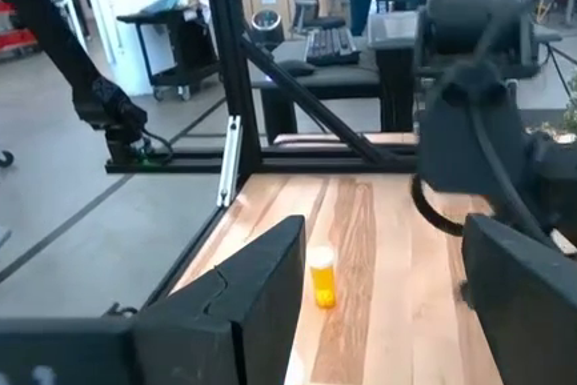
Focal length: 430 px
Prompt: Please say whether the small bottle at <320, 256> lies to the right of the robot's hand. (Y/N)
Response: N

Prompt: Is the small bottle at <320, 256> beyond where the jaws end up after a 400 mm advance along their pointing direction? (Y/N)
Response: N

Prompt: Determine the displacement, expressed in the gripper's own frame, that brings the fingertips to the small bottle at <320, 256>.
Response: left 36 mm; down 198 mm; forward 291 mm

